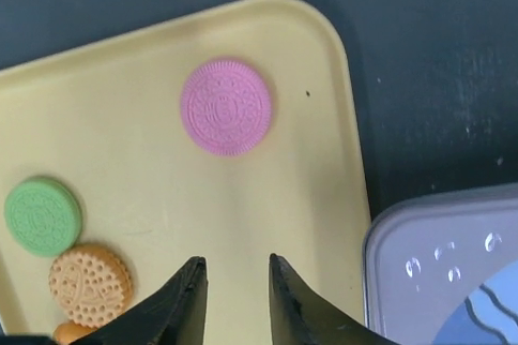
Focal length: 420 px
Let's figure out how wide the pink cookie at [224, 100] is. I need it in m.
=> 0.042 m
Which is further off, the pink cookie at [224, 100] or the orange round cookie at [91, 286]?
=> the orange round cookie
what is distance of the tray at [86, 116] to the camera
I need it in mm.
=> 210 mm
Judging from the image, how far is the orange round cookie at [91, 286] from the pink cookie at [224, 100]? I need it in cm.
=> 12.2 cm
